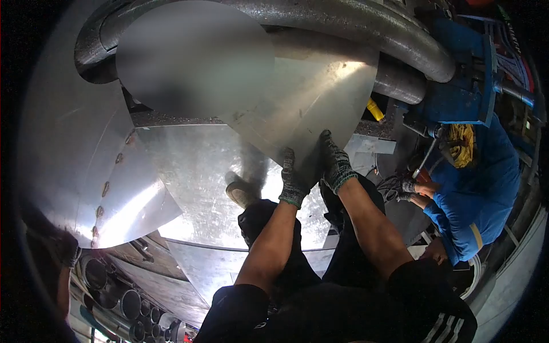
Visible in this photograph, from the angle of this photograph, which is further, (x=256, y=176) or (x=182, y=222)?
(x=182, y=222)

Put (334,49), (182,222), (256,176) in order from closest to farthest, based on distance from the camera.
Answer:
(334,49)
(256,176)
(182,222)

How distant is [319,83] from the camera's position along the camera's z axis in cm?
41.6

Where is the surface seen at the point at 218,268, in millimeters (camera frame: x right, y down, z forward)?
(-584, 885, 1256)

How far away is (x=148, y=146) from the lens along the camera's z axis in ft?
2.189

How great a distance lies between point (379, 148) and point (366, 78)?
1.964 ft

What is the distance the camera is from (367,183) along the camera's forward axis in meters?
0.460

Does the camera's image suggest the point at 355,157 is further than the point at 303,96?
Yes

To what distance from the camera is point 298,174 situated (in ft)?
1.542

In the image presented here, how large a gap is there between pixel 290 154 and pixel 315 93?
0.174 m

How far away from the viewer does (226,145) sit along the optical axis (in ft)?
2.503

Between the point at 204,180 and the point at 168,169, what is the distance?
218 mm

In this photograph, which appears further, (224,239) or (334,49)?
(224,239)

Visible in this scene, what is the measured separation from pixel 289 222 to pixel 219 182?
53.8 centimetres

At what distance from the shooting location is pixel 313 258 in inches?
49.64

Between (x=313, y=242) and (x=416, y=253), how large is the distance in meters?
1.035

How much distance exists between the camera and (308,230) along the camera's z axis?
1089 millimetres

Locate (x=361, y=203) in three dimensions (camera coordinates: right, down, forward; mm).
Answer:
(170, 82, 359)

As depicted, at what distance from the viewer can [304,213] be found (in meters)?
1.032

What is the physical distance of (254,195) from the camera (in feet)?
2.953

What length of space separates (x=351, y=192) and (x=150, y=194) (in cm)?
78.9

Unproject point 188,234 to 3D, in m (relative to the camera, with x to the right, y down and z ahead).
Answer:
(-0.663, 0.461, 1.002)

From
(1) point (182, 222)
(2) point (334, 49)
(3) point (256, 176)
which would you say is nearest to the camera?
(2) point (334, 49)
